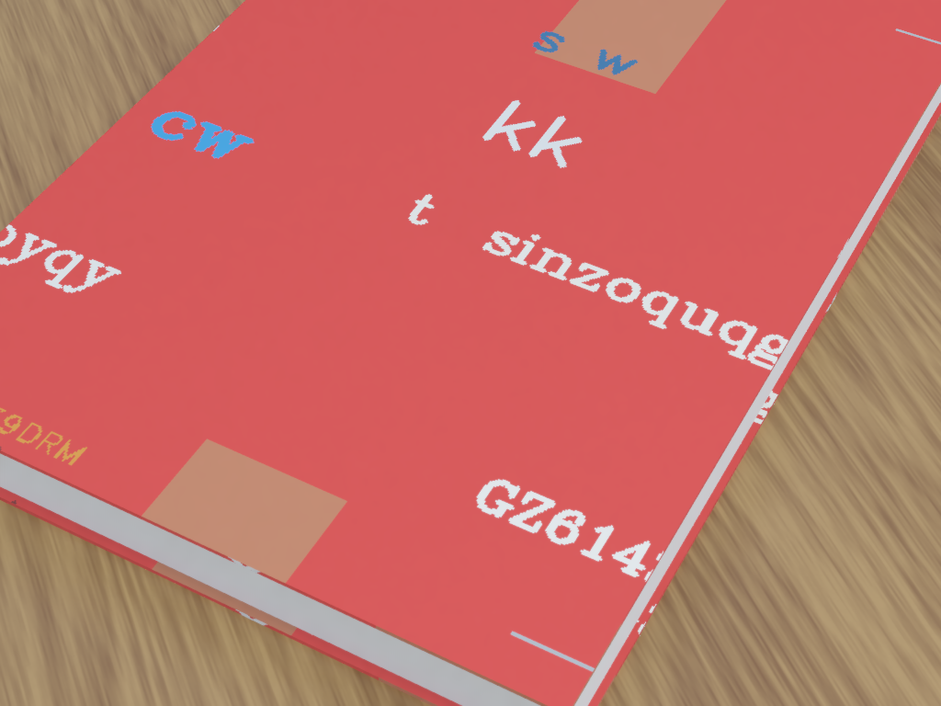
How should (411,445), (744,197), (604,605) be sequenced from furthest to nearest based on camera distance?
(744,197)
(411,445)
(604,605)

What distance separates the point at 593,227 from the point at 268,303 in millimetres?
68

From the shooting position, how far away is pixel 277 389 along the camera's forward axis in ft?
1.126

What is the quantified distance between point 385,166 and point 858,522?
0.123 m

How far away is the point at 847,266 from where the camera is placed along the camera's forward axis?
389mm

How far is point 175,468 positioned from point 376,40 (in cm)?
12.9

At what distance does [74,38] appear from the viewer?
443 mm

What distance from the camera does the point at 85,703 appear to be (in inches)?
12.42

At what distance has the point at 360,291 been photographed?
0.361 m

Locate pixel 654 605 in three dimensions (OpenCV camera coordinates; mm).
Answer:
(33, 45, 329)

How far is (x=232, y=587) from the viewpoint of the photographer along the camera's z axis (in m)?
0.327

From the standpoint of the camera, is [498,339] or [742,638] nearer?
[742,638]

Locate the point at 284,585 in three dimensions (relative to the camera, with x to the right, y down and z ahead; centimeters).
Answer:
(-3.2, 4.0, 31.3)

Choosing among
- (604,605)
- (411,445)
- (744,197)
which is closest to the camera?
(604,605)

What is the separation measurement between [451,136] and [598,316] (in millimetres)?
61

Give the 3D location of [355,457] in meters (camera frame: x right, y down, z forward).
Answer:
(-0.021, 0.019, 0.332)

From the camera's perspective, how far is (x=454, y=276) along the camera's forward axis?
0.364m

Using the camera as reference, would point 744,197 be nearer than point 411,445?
No

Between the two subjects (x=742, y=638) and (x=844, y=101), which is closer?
(x=742, y=638)

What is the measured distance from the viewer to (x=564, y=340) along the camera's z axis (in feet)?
1.156

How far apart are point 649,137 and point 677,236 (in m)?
0.031

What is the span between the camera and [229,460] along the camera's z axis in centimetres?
33.1
